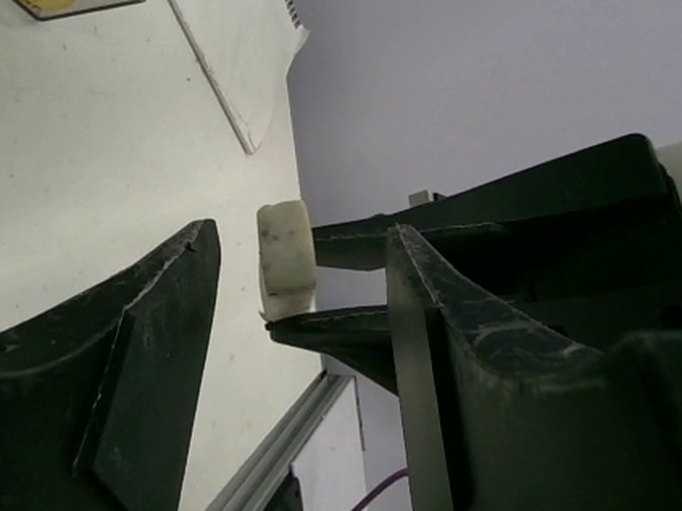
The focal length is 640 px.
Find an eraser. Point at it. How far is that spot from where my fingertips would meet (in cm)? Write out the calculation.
Where the fingertips would meet: at (300, 237), depth ≈ 14.9 cm
Eraser: at (284, 258), depth ≈ 17.0 cm
Ahead = object depth - fingertip depth = 17.0 - 14.9 = 2.1 cm
Right of the fingertips ≈ -0.5 cm
Down from the fingertips ≈ 0.8 cm
Total distance = √(ahead² + right² + down²) = √(2.1² + (-0.5)² + 0.8²) = 2.3 cm
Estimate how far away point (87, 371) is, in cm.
7.1
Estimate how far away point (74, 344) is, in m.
0.076
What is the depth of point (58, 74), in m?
0.339
